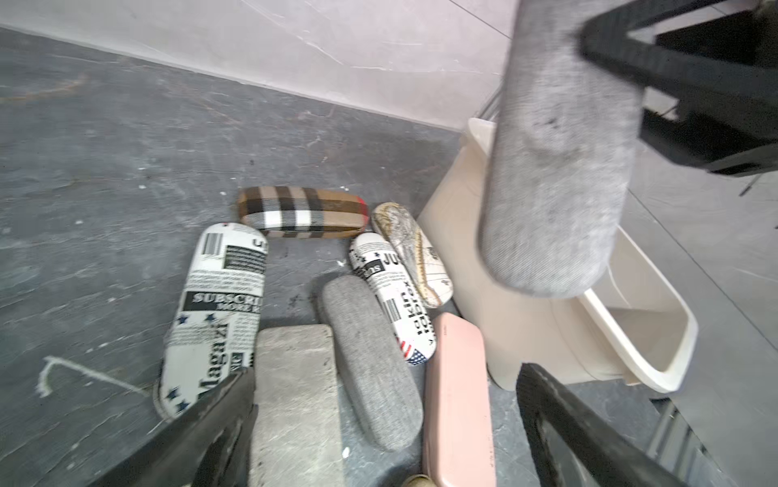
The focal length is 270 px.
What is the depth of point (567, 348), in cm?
27.9
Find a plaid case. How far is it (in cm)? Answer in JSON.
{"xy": [296, 212], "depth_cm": 31.6}
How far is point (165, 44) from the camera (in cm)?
40.4
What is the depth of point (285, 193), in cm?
32.4
